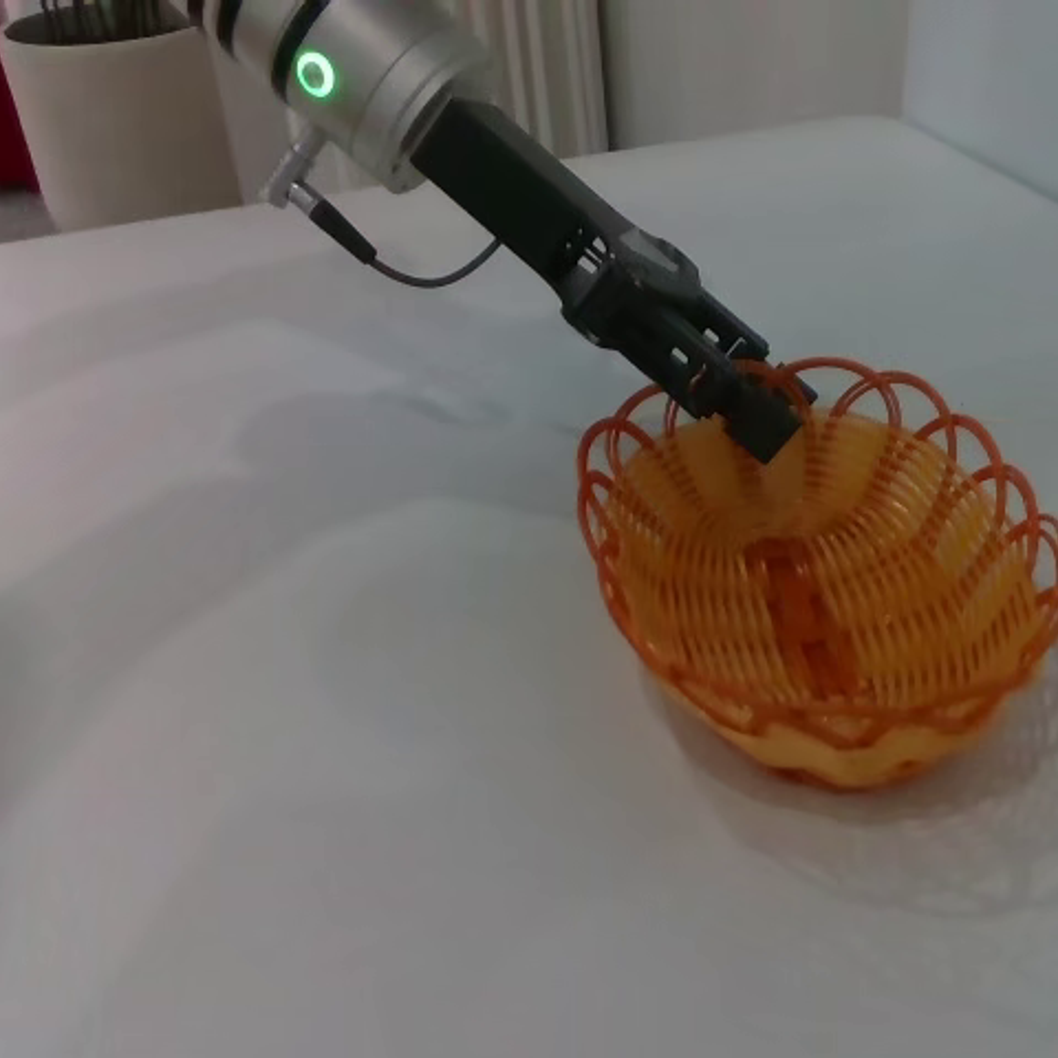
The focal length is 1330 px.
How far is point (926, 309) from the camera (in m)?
0.60
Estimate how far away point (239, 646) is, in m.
0.40
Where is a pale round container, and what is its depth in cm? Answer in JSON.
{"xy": [113, 113], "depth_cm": 190.8}
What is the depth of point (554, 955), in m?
0.30
